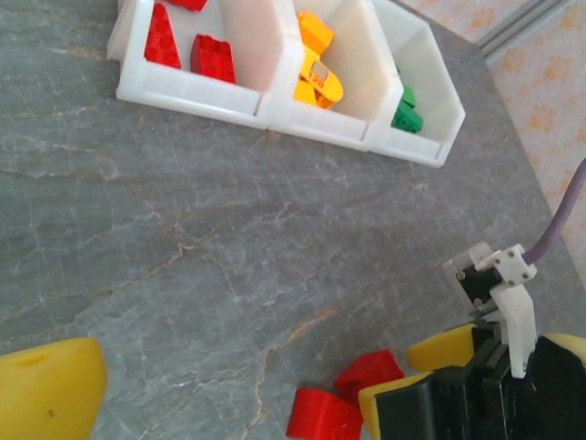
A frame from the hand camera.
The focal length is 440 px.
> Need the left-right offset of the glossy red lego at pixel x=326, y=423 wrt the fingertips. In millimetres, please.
right: 8 mm
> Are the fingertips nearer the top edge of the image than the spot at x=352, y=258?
no
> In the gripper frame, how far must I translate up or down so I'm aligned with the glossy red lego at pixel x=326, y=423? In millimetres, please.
down: 190 mm
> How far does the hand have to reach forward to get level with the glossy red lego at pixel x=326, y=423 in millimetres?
125 mm
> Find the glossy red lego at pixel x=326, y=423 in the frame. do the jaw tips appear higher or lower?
higher
